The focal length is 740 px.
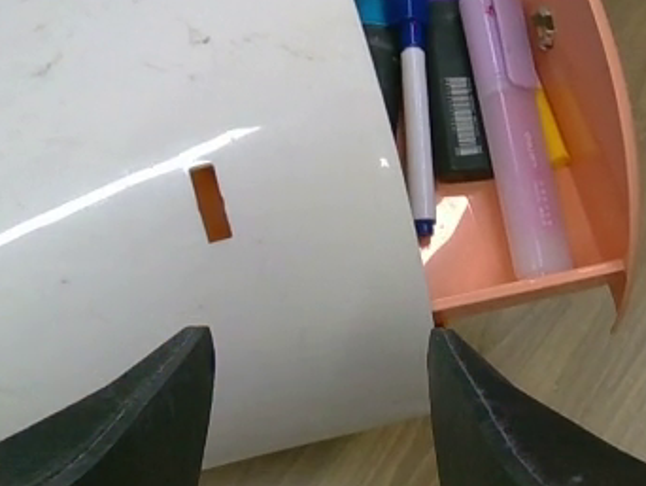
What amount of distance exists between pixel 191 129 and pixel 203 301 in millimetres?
51

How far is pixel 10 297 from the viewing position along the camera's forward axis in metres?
0.218

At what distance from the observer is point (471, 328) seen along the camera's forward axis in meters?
0.441

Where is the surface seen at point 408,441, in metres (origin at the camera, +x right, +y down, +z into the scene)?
(0.049, 0.114, 0.420)

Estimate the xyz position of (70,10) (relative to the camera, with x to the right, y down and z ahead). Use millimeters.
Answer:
(-78, -72, 233)

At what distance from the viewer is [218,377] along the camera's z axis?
0.235m

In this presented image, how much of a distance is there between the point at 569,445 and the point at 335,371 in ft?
0.521

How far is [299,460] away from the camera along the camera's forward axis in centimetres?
42.1

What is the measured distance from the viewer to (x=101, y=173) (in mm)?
217

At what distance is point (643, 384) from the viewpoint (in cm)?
42.1

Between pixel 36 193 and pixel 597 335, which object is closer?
pixel 36 193

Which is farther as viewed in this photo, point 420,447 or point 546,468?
point 420,447

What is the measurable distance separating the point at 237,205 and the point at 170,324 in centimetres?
4.2

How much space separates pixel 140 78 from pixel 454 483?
6.23 inches

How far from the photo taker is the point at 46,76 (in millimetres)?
225

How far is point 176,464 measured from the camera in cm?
11.7

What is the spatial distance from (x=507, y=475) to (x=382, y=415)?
0.673 ft

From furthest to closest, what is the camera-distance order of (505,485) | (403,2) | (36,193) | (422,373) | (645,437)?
(645,437) > (403,2) > (422,373) > (36,193) > (505,485)

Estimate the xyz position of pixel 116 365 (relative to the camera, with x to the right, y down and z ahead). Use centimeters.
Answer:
(-6.3, 3.8, 22.8)

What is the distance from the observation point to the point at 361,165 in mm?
215

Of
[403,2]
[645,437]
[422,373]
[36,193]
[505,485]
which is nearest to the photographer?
[505,485]

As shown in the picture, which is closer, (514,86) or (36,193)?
(36,193)

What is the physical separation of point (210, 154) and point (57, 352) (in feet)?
0.248
